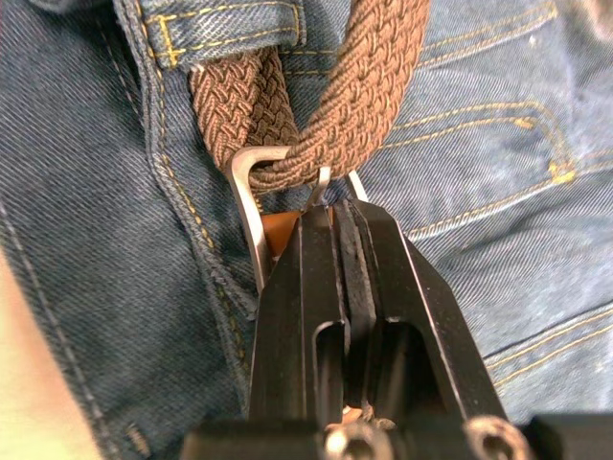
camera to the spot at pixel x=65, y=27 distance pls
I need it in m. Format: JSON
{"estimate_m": 0.101}

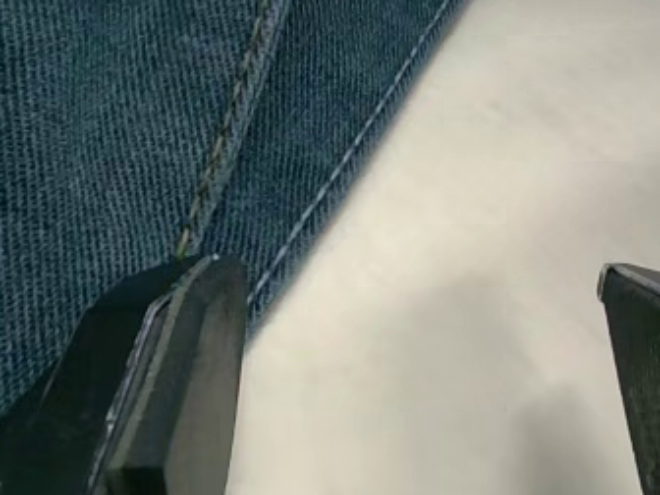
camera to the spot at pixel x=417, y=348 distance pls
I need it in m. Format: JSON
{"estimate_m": 0.110}

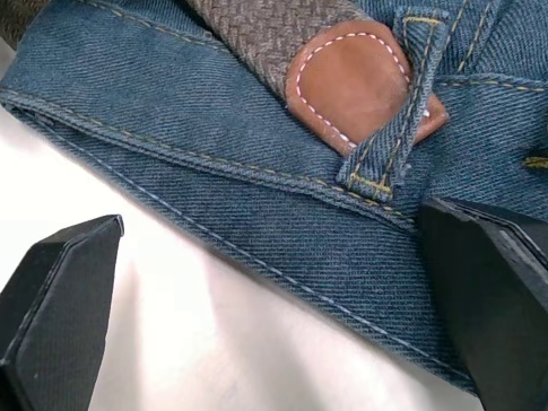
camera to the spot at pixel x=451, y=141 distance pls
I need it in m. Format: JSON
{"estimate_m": 0.103}

